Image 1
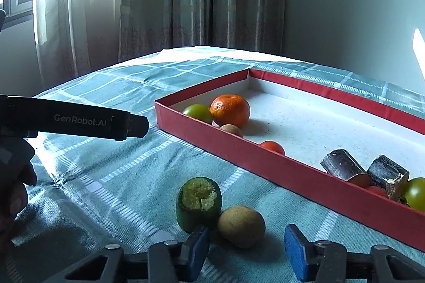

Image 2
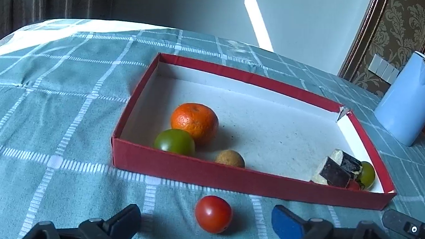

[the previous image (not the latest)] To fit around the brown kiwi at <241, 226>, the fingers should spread 0.03 m.
